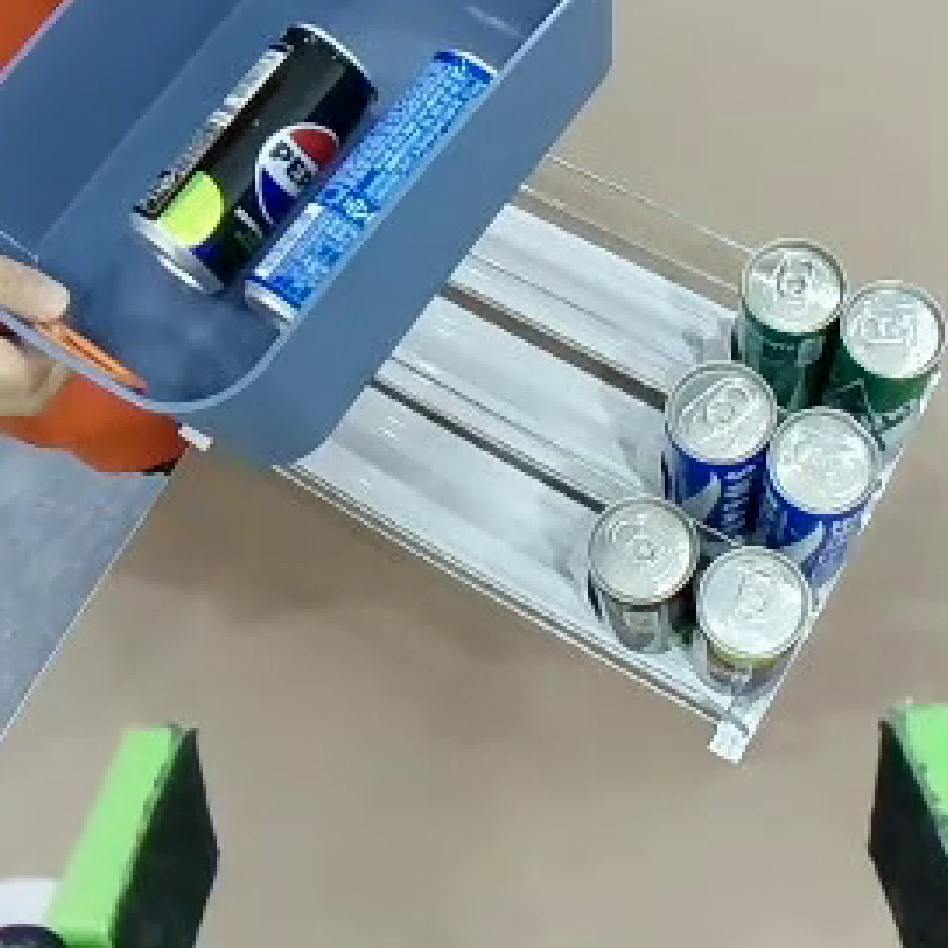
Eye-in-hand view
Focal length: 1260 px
Operator: If the image's left-right axis were reversed, which side of the dark can near column 285, row 120 would the blue can near column 823, row 463 be on: left or right? Format: JSON
Robot: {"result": "left"}
Operator: A person stands opposite the camera, facing it. Is 'reach right from the dark can near column 285, row 120' the right advice for getting the blue can near column 823, row 463? Format: JSON
Robot: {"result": "no"}
Operator: If this photo were turned upside down, which would then appear higher in it: the blue can near column 823, row 463 or the dark can near column 285, row 120? Format: JSON
Robot: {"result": "the blue can"}
